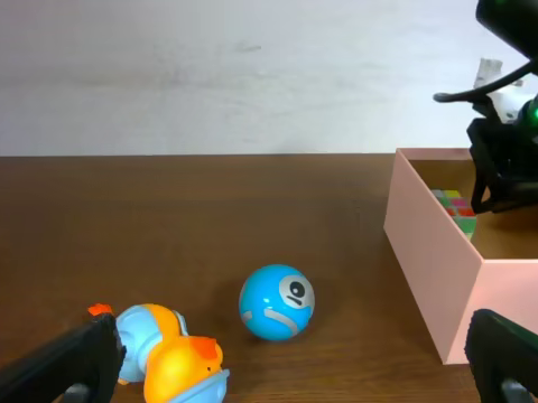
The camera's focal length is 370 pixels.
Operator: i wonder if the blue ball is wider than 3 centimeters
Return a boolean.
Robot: True
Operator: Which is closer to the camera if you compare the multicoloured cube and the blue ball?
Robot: The blue ball is in front.
